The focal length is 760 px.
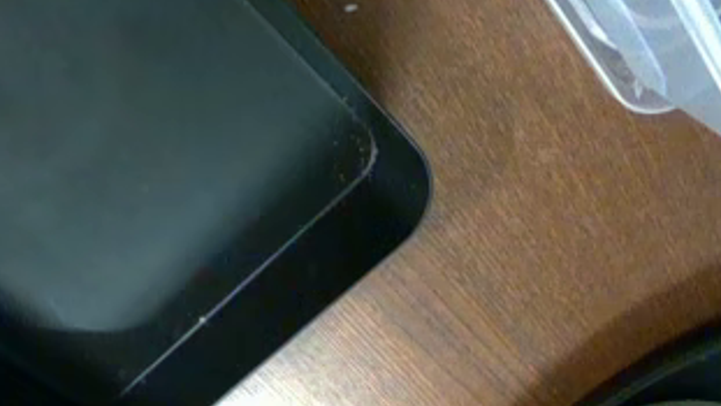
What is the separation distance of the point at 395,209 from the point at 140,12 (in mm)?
114

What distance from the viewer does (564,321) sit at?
0.348 meters

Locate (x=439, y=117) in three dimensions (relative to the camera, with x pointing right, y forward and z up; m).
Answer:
(0.029, 0.295, 0.032)

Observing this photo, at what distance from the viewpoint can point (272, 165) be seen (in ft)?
0.947

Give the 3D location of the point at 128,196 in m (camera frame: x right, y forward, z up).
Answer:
(-0.088, 0.281, 0.003)

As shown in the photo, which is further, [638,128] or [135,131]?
[638,128]

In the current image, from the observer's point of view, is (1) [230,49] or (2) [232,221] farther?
(2) [232,221]

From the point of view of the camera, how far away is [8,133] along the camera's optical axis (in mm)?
262

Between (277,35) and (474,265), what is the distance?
12.9 cm

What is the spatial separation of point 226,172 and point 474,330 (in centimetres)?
13.5

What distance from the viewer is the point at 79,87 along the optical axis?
0.262m

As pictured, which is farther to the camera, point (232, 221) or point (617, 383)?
point (617, 383)

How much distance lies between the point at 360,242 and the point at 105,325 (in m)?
0.112

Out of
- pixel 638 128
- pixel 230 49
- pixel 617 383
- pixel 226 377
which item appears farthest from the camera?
pixel 617 383

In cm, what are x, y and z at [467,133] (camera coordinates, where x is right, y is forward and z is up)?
(4.1, 30.0, 2.6)

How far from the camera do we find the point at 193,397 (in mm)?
295

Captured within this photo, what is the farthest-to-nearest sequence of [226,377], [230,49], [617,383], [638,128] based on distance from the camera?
[617,383], [638,128], [226,377], [230,49]

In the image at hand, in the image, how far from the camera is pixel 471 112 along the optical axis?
297 millimetres

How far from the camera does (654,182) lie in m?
0.328

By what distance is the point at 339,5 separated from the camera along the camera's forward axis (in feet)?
0.885

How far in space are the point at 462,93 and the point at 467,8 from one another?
3.1cm

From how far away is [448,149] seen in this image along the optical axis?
30.2 centimetres

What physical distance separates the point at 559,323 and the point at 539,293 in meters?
0.021
